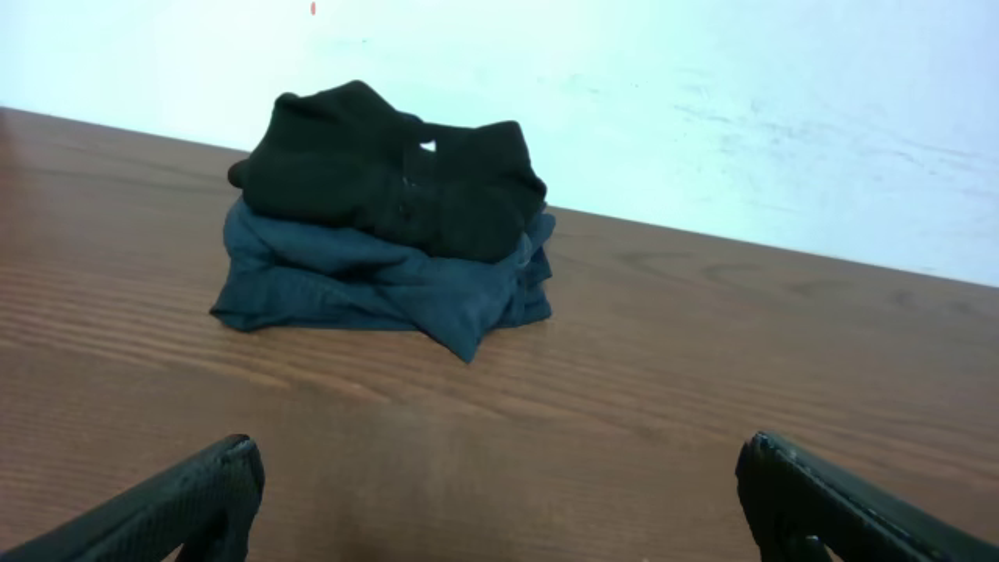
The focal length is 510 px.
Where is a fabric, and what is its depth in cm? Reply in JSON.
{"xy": [317, 275], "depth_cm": 34.8}
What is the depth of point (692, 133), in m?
0.564
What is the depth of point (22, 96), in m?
0.558
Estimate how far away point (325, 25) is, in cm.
51.8
